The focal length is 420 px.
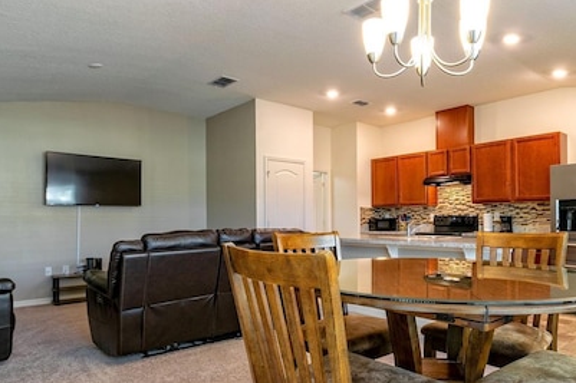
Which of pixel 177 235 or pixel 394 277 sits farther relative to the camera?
pixel 177 235

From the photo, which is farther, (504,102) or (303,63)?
(504,102)

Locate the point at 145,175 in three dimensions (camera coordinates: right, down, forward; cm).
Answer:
(-214, -23, 660)

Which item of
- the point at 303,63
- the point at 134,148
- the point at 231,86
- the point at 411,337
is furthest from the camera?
the point at 134,148

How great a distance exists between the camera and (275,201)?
234 inches

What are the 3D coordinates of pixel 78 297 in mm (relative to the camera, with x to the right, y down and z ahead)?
(-2722, 1400, 5648)

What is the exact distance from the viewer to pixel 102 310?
331 cm

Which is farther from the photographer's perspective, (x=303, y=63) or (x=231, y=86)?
(x=231, y=86)

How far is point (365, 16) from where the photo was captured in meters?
3.20

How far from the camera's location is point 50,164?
5720 mm

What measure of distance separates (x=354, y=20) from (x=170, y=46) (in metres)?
1.71

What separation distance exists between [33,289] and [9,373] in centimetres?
295

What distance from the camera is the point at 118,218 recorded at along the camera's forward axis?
630 cm

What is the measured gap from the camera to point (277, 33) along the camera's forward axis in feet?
11.8

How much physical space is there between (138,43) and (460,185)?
462 centimetres

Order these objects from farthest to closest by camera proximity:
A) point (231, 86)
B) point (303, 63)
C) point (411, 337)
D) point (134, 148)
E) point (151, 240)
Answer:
point (134, 148) → point (231, 86) → point (303, 63) → point (151, 240) → point (411, 337)

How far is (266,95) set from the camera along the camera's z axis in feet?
18.3

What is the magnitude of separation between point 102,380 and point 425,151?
17.3ft

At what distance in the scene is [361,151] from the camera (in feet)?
23.3

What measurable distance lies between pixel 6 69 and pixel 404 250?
14.1 ft

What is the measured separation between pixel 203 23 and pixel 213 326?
2.43m

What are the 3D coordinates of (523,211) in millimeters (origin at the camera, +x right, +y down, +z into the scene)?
(3125, 268, 5347)

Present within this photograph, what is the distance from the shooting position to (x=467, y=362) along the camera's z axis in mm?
1430
